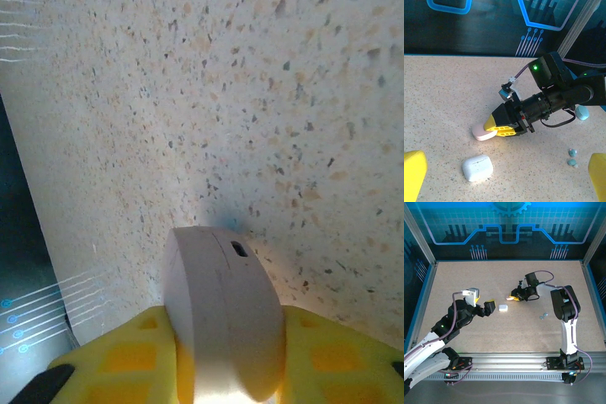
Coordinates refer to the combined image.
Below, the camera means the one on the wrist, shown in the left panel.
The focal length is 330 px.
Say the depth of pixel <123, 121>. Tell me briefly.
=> 170 millimeters.
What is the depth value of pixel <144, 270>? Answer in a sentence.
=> I'd estimate 207 millimeters.
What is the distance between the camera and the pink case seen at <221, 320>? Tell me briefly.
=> About 75 millimeters.
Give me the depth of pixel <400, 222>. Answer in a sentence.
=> That's 66 millimeters.
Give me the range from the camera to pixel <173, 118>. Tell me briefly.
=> 130 millimeters, roughly.
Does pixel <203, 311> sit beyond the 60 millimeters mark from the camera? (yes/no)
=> Yes.
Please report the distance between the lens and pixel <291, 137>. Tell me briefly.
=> Maybe 84 millimeters.
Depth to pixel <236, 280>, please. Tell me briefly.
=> Approximately 82 millimeters.
